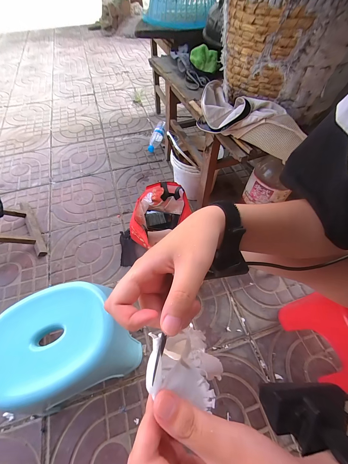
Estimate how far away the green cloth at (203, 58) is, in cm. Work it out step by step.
Endpoints: (204, 44), (204, 72)
Actual span ≈ 10.1 cm
Span in the image = 72 − 44 = 28 px
Focal length ≈ 210 px
Depth = focal length × actual span ÷ span in the image = 210 × 10.1 ÷ 28 = 75.8 cm
